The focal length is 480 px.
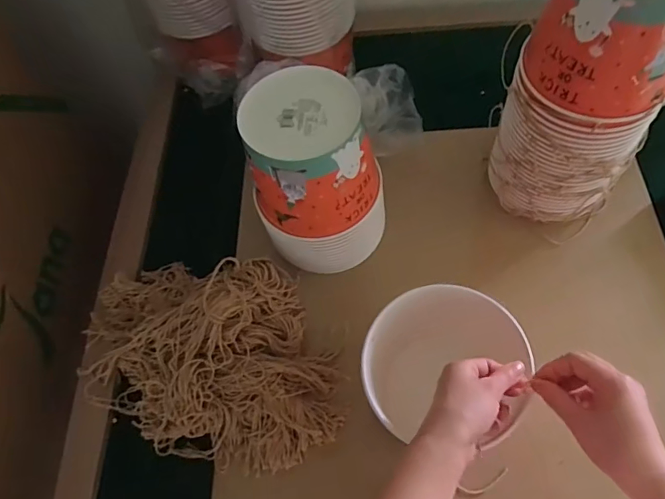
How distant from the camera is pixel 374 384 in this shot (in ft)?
1.522

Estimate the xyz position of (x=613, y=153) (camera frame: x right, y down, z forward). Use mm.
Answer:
(322, -110, 531)

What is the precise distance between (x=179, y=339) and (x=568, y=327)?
1.594 ft

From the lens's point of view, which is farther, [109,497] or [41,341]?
[41,341]

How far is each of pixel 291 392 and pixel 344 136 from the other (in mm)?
304

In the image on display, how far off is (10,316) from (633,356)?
800 mm

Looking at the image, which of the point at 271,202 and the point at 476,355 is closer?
the point at 476,355

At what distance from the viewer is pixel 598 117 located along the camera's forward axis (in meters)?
0.482

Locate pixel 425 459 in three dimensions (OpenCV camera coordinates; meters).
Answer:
(0.071, 0.159, 0.359)

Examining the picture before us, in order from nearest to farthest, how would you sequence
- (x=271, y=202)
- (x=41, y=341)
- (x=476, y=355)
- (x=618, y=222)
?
(x=476, y=355) → (x=271, y=202) → (x=618, y=222) → (x=41, y=341)

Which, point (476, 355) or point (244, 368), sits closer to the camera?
point (476, 355)

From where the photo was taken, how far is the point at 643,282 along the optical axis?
56.6cm

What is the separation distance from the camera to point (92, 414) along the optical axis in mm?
596

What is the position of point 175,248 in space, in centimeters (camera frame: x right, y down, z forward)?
(-25.8, -0.2, 81.1)

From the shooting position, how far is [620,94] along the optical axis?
458 millimetres

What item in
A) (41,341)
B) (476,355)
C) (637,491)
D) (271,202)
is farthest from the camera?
(41,341)

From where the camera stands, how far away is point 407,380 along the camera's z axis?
46.7 centimetres

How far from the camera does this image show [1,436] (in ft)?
2.252

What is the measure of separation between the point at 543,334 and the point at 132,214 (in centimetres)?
61.6

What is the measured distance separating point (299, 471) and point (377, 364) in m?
0.189

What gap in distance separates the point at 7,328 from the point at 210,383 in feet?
1.086

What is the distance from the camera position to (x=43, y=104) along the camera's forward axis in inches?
31.14

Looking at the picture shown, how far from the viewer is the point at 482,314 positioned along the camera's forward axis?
0.471 metres
